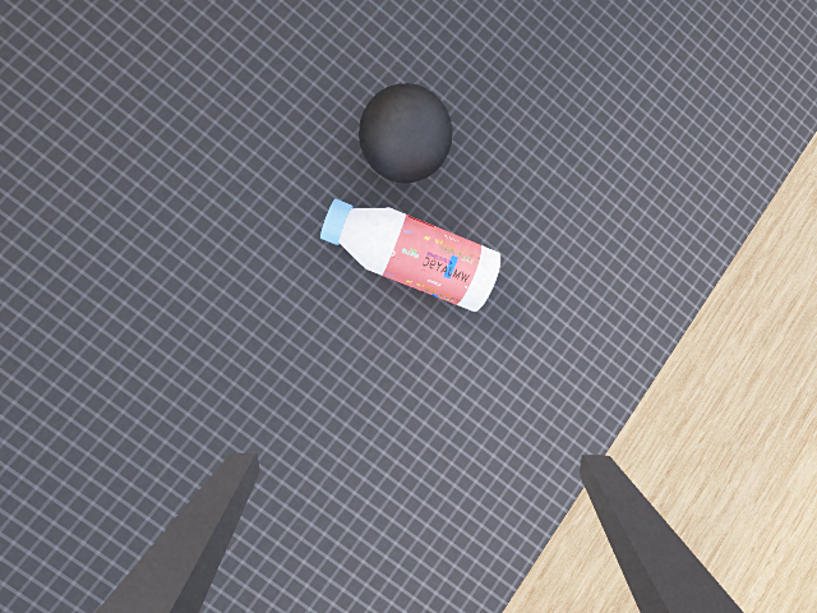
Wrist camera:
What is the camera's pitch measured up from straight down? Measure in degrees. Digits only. 9
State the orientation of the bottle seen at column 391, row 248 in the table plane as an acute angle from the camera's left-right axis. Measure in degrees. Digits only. 21
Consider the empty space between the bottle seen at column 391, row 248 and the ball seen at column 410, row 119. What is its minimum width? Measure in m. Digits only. 0.020
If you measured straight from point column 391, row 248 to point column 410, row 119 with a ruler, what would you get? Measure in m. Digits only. 0.083
